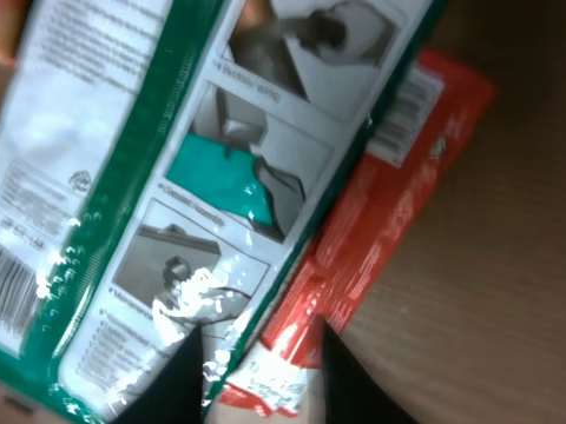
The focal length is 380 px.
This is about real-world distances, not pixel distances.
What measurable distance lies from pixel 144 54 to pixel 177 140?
0.108ft

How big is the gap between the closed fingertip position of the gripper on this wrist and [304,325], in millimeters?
54

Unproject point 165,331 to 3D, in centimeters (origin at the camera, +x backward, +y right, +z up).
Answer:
(-14.7, -4.6, -4.7)

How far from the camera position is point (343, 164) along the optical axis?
134 millimetres

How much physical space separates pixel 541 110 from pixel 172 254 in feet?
0.46

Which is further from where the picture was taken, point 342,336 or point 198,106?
point 342,336

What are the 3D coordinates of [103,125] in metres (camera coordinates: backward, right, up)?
(-0.141, -0.069, 0.033)

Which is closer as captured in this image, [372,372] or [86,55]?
[86,55]

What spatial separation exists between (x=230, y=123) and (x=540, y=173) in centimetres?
11.0

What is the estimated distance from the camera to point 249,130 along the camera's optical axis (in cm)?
13.2

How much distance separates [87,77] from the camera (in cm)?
13.9

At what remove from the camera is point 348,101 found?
12.9 cm

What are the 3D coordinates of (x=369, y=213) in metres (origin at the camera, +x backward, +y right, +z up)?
(-0.139, 0.031, -0.001)

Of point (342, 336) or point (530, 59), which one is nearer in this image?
point (530, 59)

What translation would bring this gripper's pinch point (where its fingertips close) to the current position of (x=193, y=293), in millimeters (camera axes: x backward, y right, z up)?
(-49, -27, 3)

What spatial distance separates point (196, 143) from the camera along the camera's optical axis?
5.35 inches

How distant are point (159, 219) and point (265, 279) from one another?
0.151 ft

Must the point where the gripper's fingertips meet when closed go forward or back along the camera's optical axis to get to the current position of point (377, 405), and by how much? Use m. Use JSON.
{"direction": "back", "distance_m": 0.037}

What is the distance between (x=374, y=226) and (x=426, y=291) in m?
0.04

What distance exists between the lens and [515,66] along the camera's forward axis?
13.4 cm

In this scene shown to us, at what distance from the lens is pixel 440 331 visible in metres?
0.15

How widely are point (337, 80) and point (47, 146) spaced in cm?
11.4

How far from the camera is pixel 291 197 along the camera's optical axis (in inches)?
5.34

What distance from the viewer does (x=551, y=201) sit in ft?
0.46

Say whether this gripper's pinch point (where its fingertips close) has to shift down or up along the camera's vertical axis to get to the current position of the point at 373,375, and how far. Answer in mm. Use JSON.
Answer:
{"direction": "down", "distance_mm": 32}
